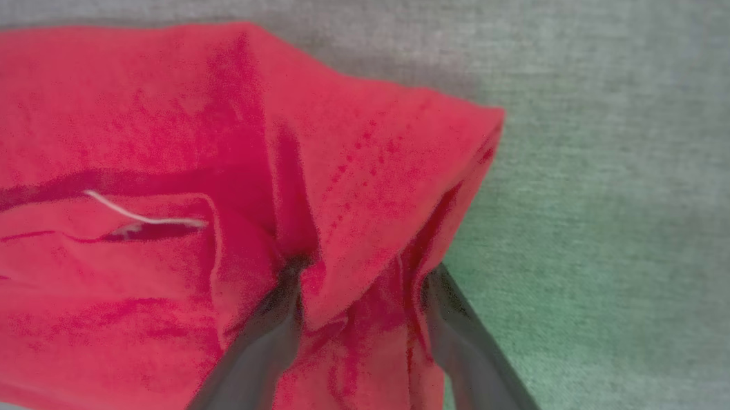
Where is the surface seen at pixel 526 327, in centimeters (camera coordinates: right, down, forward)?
(4.3, 3.3, 9.1)

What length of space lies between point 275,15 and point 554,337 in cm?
10.8

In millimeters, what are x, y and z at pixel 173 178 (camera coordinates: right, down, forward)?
(-55, -8, 97)

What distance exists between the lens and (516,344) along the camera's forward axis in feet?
0.303

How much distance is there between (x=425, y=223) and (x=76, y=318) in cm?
12.7

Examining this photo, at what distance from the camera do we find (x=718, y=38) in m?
0.069

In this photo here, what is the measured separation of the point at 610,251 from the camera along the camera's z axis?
82 millimetres

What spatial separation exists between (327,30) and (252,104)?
2.6 centimetres

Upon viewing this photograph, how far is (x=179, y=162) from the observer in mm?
95

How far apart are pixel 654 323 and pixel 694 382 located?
22mm

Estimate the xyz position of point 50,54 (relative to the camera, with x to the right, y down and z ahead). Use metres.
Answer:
(-0.086, -0.041, 0.088)

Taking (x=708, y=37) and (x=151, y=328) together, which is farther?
(x=151, y=328)

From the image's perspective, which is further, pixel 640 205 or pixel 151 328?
pixel 151 328

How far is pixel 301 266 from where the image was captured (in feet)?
0.308

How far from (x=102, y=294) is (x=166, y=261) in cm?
3.2

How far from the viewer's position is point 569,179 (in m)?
0.080

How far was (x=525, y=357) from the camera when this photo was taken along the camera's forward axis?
0.093 m

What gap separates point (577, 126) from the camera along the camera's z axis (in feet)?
0.253

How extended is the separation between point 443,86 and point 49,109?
11.0cm

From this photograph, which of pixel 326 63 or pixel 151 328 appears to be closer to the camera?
pixel 326 63

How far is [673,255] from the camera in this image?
0.263 ft
